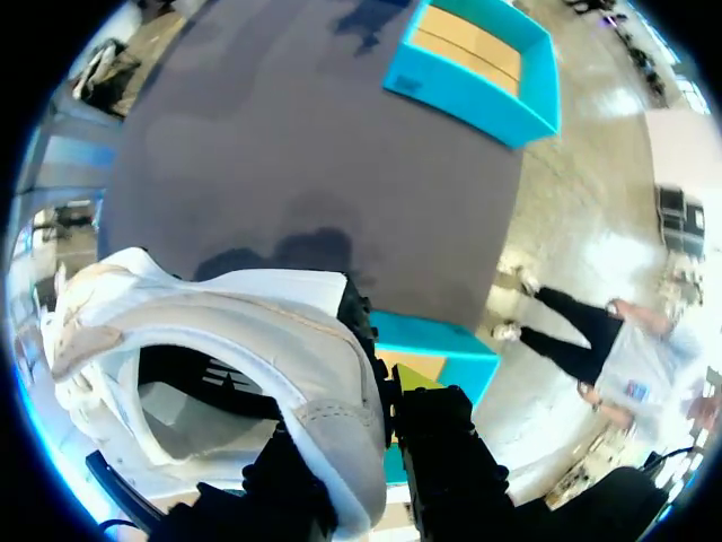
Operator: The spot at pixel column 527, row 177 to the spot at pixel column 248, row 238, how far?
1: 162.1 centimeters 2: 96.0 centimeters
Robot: 1: 162.1 centimeters
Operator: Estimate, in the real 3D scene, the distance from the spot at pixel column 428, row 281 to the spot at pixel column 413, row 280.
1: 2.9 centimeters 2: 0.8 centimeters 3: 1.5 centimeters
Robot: 1: 2.9 centimeters
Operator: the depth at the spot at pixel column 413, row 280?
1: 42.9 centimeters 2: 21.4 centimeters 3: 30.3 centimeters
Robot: 1: 42.9 centimeters
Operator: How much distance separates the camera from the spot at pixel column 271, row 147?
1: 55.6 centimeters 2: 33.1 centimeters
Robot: 2: 33.1 centimeters
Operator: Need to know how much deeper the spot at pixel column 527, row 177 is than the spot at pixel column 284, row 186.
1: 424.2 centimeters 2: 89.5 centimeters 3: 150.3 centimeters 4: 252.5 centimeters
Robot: 2: 89.5 centimeters
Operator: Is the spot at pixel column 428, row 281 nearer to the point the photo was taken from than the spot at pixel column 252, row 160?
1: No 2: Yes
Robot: 1: No
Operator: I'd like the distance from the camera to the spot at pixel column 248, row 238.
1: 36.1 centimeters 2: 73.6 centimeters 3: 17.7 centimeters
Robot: 1: 36.1 centimeters
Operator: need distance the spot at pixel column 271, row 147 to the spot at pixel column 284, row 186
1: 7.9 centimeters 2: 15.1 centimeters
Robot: 1: 7.9 centimeters
